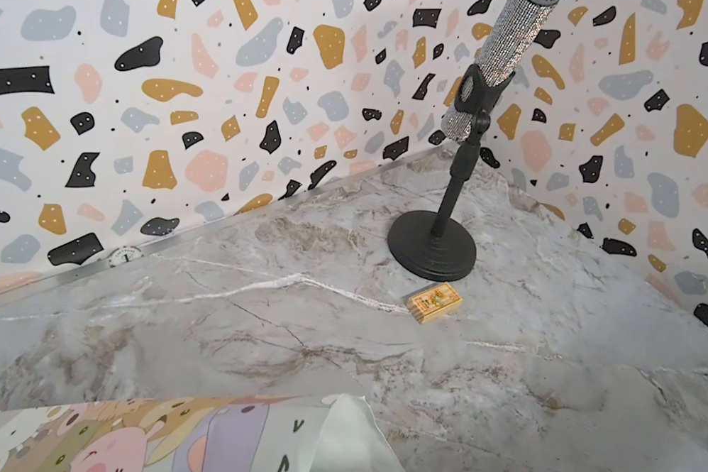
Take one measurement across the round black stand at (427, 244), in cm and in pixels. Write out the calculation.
True span ≈ 11.2 cm
Edges: (390, 228), (474, 264)
Apparent span = √((474 - 390)² + (264 - 228)²) = 91 px
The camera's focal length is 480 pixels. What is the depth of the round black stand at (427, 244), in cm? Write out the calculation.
Distance = focal length × true span / apparent span = 480 × 11.2 / 91 = 59.1 cm
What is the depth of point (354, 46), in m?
0.604
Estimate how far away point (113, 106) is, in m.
0.477
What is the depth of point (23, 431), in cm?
25.5
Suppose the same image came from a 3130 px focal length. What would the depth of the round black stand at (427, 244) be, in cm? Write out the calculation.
Distance = focal length × true span / apparent span = 3130 × 11.2 / 91 = 385.2 cm
